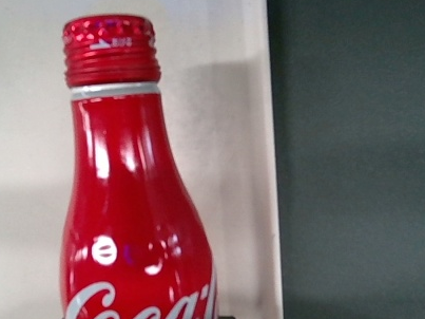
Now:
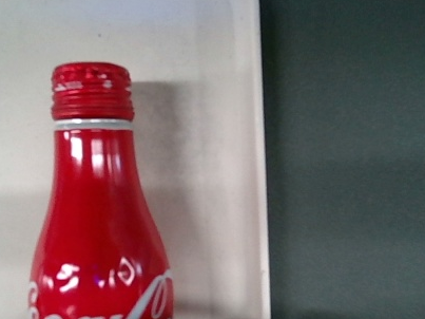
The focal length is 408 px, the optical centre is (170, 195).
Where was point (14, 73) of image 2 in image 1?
[40, 61]
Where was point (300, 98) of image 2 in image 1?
[304, 77]
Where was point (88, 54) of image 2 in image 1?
hidden
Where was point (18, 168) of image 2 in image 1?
[46, 149]
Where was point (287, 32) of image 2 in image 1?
[292, 15]
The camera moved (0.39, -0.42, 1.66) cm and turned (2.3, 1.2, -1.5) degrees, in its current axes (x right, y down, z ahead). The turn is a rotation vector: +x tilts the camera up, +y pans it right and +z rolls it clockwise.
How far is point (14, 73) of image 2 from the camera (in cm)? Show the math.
In image 1: (40, 61)
Lens distortion: small
With the camera's turn undone = (40, 61) rotated by (-2.3, -1.2, 1.5) degrees = (36, 75)
Shift in x = 36 - 14 = 22 px
Pixels from centre = 36 - 170 = -134 px
Depth = (focal length * move right - pixels from centre * move ahead) / shift = (408 * 0.39 - (-134) * 1.66) / 22 = (159.12 - (-222.44)) / 22 = 381.56 / 22 = 17.3 cm
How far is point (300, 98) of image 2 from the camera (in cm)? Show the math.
In image 1: (304, 77)
Lens distortion: small
With the camera's turn undone = (304, 77) rotated by (-2.3, -1.2, 1.5) degrees = (296, 99)
Shift in x = 296 - 300 = -4 px, too small to triangulate
Estimated depth ≈ 16.1 cm
